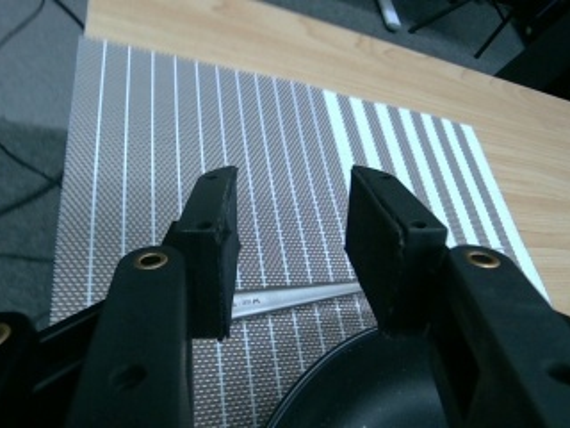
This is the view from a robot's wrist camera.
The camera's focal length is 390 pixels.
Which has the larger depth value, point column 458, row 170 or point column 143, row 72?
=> Point column 458, row 170.
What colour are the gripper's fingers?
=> The gripper's fingers are black.
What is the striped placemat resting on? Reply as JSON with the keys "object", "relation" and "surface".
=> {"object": "striped placemat", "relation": "on", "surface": "wooden table"}
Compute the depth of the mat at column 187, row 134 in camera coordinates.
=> 20.6 cm.
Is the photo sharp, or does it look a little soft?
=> The photo looks a little soft, with fine details slightly blurred.
